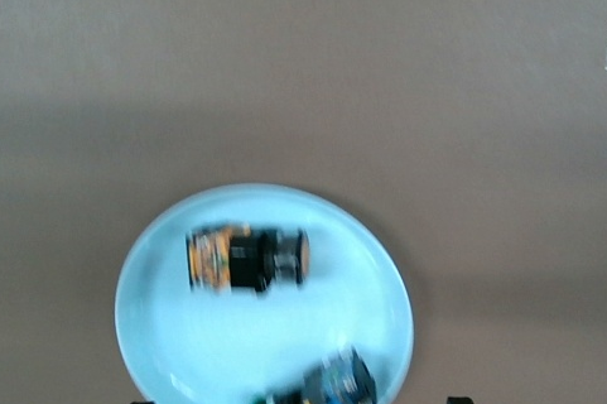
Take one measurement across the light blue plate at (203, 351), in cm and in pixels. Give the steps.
Physical size: about 18.2 cm
Opposite edges: (128, 366), (392, 263)
Apparent size = sqrt((392 - 128)^2 + (366 - 263)^2) = 283 px
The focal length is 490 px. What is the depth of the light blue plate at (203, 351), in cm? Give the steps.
Distance = focal length * physical size / apparent size = 490 * 18.2 / 283 = 31.5 cm
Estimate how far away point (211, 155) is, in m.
0.292
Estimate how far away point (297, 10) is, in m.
0.268
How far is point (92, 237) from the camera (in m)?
0.309
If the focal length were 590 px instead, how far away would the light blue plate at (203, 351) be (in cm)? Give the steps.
Distance = focal length * physical size / apparent size = 590 * 18.2 / 283 = 37.9 cm
